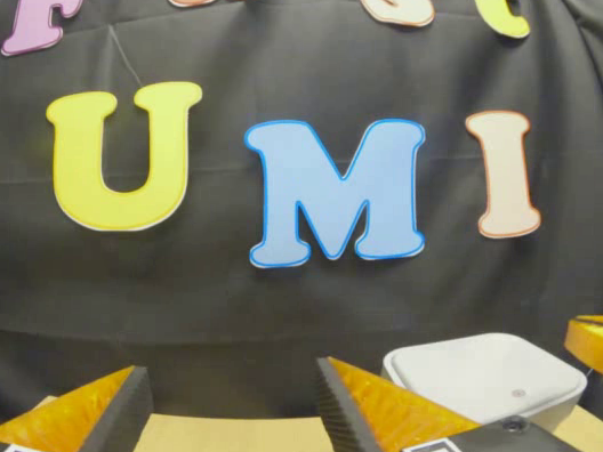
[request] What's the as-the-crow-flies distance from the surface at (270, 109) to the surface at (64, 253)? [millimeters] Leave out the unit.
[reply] 558
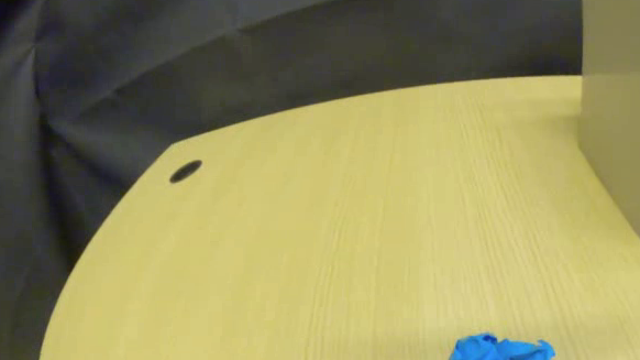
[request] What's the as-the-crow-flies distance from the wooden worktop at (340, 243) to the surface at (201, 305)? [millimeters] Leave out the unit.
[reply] 134
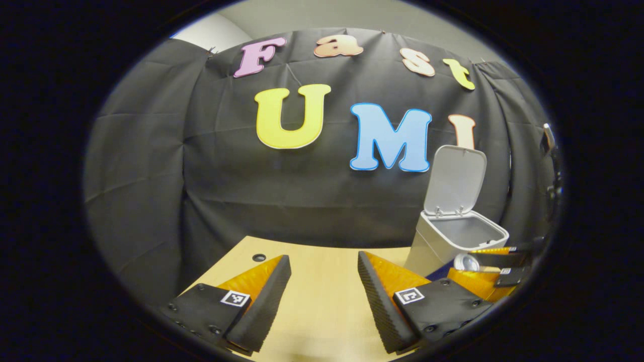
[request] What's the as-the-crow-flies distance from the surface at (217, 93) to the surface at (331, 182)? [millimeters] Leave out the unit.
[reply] 836
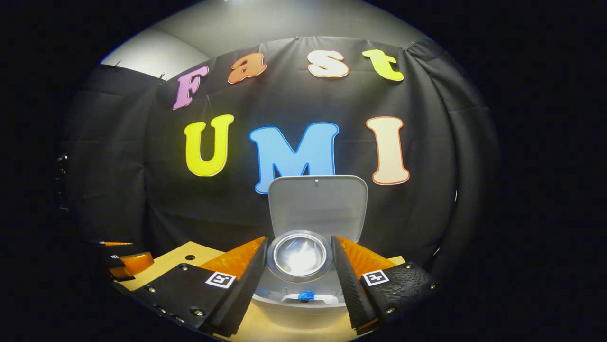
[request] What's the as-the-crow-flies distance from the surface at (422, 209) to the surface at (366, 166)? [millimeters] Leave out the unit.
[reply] 365
